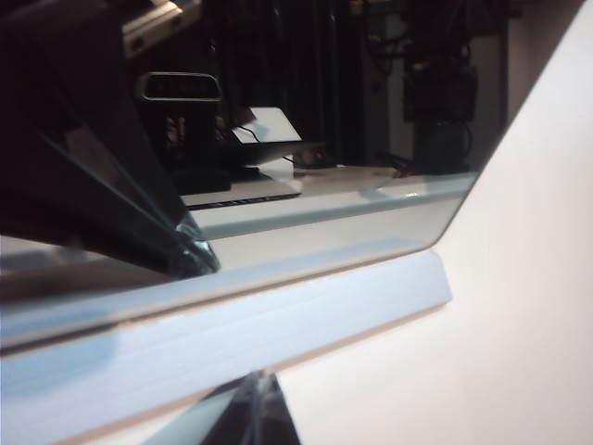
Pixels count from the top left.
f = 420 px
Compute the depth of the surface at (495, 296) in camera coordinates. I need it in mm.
I'd say 178 millimetres.
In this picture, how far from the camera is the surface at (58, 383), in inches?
It's about 4.1 inches away.
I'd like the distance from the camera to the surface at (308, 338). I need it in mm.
It's 133 millimetres away.
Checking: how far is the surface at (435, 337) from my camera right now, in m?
Roughly 0.158 metres from the viewpoint.
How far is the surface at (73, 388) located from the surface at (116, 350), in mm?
They're about 13 millimetres apart.
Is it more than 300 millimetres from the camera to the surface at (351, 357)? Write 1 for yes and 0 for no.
0
